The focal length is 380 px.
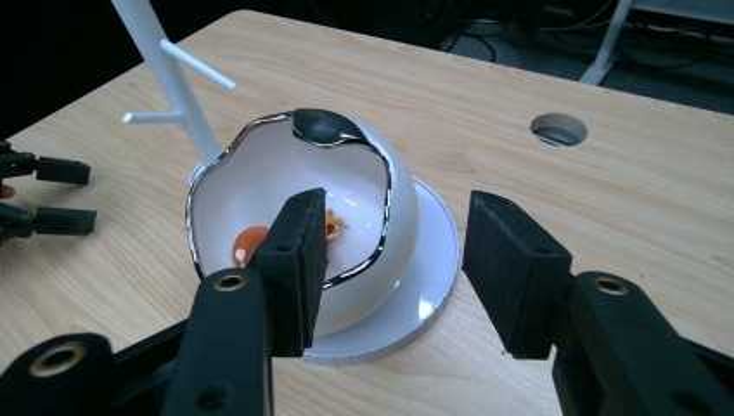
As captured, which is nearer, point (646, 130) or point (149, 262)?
point (149, 262)

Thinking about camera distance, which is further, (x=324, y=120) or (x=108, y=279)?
(x=108, y=279)

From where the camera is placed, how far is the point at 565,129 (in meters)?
0.371

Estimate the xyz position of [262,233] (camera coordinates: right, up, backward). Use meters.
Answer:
(-0.067, -0.016, -0.241)

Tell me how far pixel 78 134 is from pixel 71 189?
103mm

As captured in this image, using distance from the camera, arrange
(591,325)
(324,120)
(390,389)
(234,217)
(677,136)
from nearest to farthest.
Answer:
(591,325), (324,120), (390,389), (234,217), (677,136)

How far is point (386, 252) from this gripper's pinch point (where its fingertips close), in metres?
0.070

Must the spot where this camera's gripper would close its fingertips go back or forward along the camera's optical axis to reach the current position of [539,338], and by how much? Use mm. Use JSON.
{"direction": "back", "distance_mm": 35}

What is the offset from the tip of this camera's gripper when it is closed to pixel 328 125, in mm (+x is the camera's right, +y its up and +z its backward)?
(-29, 50, -88)

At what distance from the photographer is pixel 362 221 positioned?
26.0 cm

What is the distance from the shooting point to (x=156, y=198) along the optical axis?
35.5cm

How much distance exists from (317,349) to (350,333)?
0.072ft

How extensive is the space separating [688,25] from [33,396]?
211.8cm

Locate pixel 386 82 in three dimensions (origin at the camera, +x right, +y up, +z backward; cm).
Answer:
(2.4, 14.5, -43.5)

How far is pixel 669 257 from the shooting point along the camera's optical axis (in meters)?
0.257

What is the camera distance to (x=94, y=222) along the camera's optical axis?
0.330m

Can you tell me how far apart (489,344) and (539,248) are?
0.183m

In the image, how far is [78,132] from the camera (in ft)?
1.454

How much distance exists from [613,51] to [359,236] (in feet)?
5.081

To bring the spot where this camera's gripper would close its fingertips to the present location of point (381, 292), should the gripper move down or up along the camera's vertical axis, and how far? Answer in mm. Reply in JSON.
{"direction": "down", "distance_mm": 37}

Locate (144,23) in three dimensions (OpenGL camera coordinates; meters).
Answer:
(-0.140, 0.117, -0.236)

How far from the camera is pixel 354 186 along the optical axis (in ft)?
0.859

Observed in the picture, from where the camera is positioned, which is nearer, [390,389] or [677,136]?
[390,389]

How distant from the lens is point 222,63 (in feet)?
1.676

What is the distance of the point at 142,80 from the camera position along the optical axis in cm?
50.7

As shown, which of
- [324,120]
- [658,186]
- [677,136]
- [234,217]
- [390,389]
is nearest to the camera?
[324,120]
